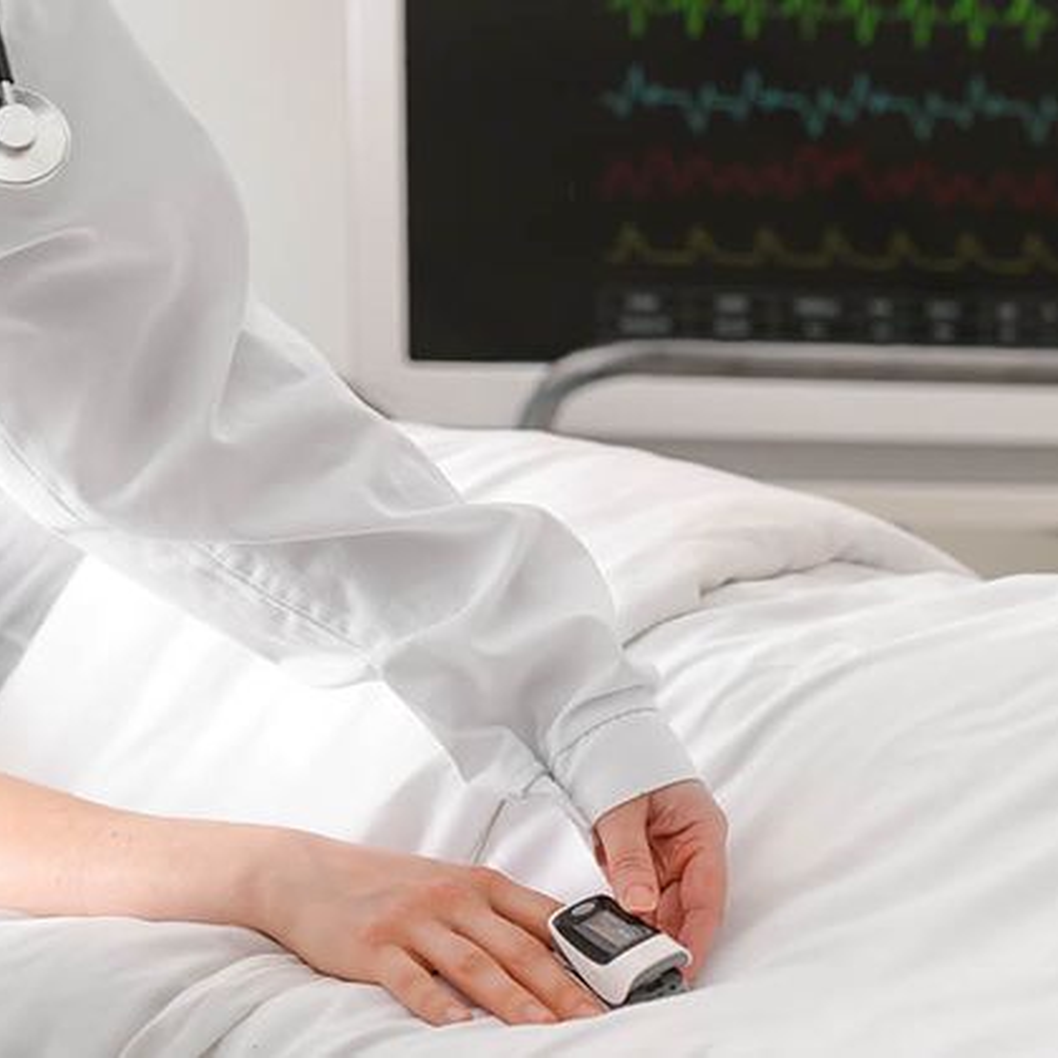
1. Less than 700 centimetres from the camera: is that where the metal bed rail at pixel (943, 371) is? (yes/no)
yes
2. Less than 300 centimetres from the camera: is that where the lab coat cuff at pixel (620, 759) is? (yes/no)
yes
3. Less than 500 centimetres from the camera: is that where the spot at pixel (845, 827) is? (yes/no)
yes
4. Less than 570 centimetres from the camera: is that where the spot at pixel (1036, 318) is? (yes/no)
yes
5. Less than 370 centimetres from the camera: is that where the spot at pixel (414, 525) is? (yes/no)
yes
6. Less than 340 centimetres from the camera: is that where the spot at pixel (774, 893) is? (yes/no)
yes
